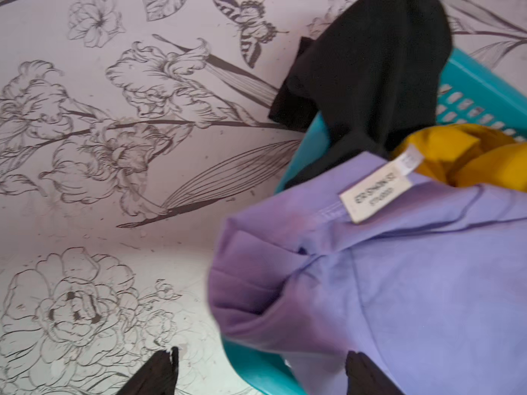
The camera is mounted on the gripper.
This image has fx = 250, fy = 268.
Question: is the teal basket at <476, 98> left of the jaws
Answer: no

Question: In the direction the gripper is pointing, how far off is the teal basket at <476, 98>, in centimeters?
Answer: about 14 centimeters

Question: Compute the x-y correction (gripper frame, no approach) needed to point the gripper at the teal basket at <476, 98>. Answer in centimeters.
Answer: 16 centimeters right / 8 centimeters up

